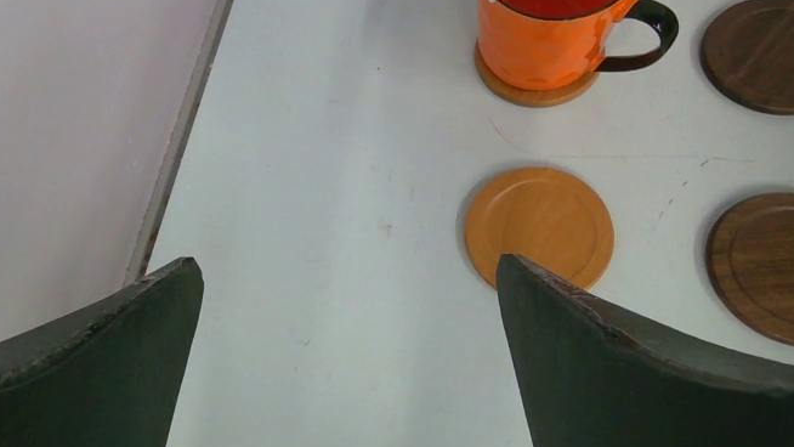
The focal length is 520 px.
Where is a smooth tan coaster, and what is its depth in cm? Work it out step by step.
Location: (539, 214)
Edge pixels: (465, 225), (612, 229)
Span in pixels = √((612 - 465)² + (229 - 225)²) = 147 px
Actual span ≈ 8.9 cm
Distance = focal length × actual span / span in pixels = 520 × 8.9 / 147 = 31.5 cm
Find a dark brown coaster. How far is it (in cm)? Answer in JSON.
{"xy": [782, 52], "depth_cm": 33.9}
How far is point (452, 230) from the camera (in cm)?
34.6
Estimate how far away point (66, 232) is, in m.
0.36
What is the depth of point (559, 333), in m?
0.10
